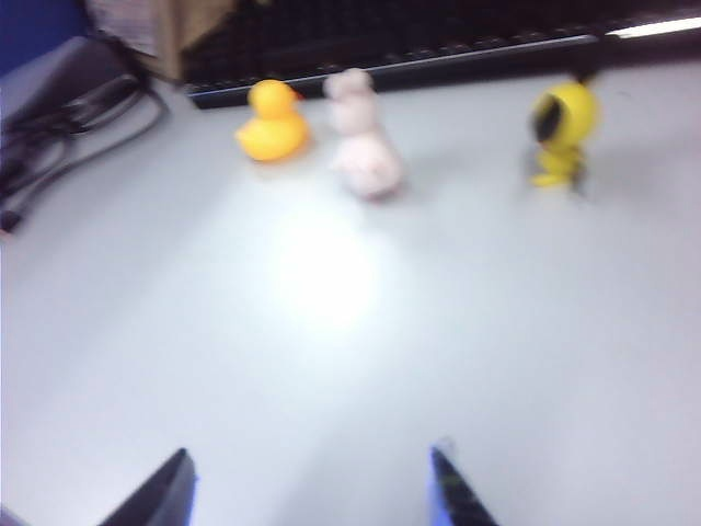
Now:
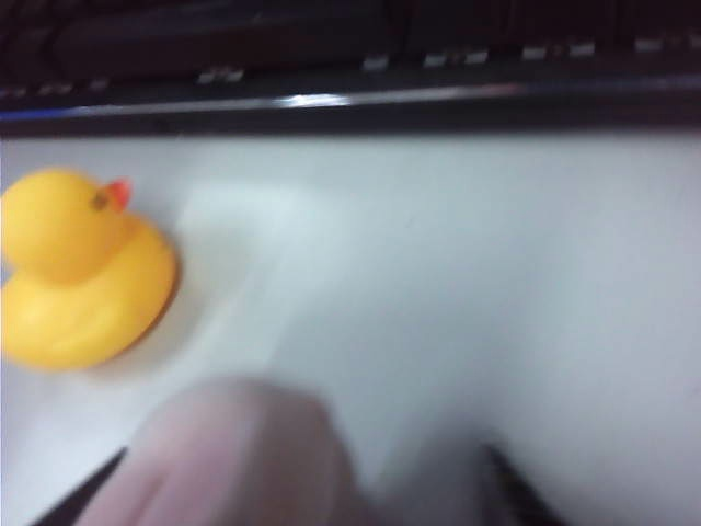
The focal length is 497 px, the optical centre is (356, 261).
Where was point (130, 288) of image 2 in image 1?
[291, 128]
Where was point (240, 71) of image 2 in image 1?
[333, 64]
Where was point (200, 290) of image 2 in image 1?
[314, 137]
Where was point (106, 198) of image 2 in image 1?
[288, 93]
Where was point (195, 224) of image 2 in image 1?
[311, 121]
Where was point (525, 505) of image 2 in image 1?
on the gripper
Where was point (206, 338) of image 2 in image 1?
[318, 148]
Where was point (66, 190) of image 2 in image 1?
[278, 84]
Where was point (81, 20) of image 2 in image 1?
[267, 50]
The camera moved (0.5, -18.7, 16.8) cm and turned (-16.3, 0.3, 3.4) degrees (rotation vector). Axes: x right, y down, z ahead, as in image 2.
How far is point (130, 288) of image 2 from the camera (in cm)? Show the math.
Same point in image 1: (291, 128)
Lens distortion: small
With the camera's turn undone = (291, 128) rotated by (16.3, -0.3, -3.4) degrees = (266, -36)
Shift in y = -36 − 288 = -324 px
Pixels from centre = -36 − 261 = -297 px
Depth = (focal length × move down − pixels from centre × move ahead) / shift = (497 × (-18.7) − (-297) × 16.8) / (-324) = (-9293.9 − (-4989.6)) / (-324) = -4304.3 / (-324) = 13.3 cm
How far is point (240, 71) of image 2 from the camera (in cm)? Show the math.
Same point in image 1: (333, 64)
Lens distortion: small
With the camera's turn undone = (333, 64) rotated by (16.3, -0.3, -3.4) degrees = (308, -124)
Shift in y = -124 − 71 = -195 px
Pixels from centre = -124 − 261 = -385 px
Depth = (focal length × move down − pixels from centre × move ahead) / shift = (497 × (-18.7) − (-385) × 16.8) / (-195) = (-9293.9 − (-6468)) / (-195) = -2825.9 / (-195) = 14.5 cm
